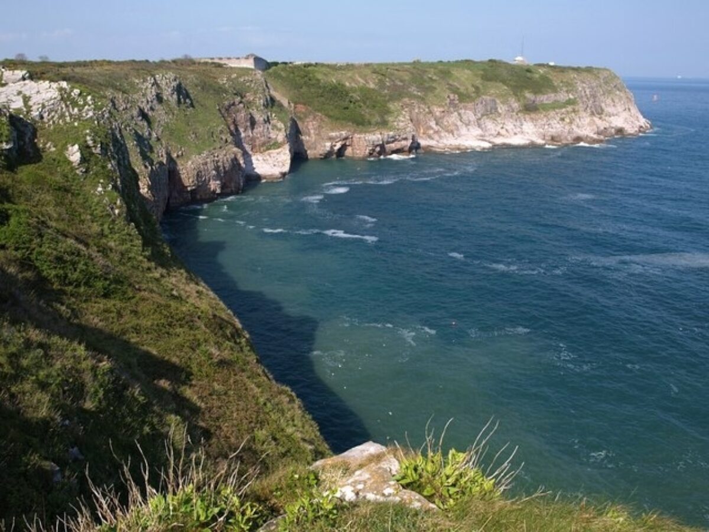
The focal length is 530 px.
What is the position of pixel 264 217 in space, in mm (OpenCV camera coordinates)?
(-12142, -6612, 72312)

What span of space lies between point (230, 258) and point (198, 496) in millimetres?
50133

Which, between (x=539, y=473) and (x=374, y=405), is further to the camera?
(x=374, y=405)

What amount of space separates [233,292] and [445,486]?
4154 centimetres

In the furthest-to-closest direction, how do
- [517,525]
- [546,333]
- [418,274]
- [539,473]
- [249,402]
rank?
[418,274], [546,333], [539,473], [249,402], [517,525]

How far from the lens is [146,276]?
31.9 metres

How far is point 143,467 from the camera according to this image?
1477 cm

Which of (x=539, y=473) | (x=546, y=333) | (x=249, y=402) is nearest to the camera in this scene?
(x=249, y=402)

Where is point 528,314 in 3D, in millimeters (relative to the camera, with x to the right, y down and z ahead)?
(14851, 4110, 45500)

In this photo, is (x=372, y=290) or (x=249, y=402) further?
(x=372, y=290)

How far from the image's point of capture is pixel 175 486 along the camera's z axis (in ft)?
32.9

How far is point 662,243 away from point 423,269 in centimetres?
2961

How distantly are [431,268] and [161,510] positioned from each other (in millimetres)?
48209

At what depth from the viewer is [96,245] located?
31.9m

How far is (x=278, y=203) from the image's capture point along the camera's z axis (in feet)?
258

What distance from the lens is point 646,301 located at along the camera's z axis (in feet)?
156

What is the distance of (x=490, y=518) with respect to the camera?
872cm

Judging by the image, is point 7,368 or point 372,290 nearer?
point 7,368

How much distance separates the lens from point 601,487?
27.8 metres

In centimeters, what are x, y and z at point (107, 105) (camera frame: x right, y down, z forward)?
(-2451, -1594, 5297)

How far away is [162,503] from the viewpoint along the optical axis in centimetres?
845

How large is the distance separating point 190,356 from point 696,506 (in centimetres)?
2586

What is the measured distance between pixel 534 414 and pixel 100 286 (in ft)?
86.2
